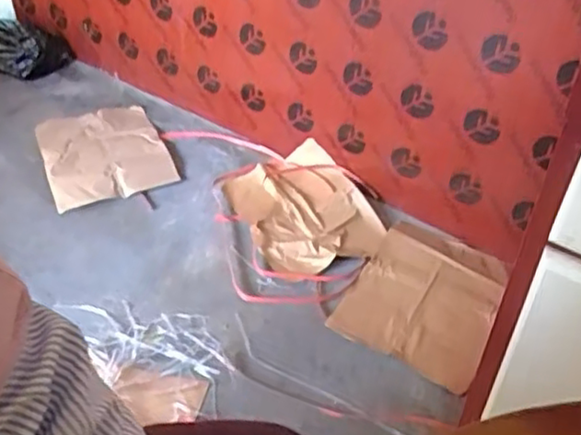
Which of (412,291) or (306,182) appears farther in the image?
(306,182)

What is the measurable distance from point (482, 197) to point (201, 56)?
74.2 cm

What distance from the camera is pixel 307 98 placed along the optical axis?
150.2 centimetres

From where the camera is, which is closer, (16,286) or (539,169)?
(16,286)

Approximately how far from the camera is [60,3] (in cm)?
180.7

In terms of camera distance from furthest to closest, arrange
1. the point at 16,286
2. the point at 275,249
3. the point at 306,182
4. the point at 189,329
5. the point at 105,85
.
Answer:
the point at 105,85 > the point at 306,182 > the point at 275,249 > the point at 189,329 > the point at 16,286

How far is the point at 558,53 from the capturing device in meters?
1.07

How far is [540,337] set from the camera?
0.72 meters

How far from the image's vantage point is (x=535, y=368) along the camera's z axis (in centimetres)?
72.9

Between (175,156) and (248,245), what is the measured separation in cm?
33.9

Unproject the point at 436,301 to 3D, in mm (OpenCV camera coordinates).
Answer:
(277, 159, 1276)

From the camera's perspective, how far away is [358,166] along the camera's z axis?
1513 millimetres

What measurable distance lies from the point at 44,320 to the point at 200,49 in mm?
1350

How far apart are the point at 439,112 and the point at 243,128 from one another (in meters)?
0.54

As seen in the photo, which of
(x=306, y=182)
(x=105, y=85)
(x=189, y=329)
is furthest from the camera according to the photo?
(x=105, y=85)

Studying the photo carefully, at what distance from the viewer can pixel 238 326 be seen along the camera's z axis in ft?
3.97

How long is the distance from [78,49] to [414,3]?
1061 millimetres

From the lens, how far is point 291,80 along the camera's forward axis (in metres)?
1.50

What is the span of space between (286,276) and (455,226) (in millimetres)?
374

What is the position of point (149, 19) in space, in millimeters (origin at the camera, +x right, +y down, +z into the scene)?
(-340, -478, 1634)

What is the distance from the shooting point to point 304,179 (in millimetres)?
1538

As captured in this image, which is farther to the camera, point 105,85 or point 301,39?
point 105,85

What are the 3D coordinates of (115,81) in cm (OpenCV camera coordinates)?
(-47.7, -37.2, 184.9)
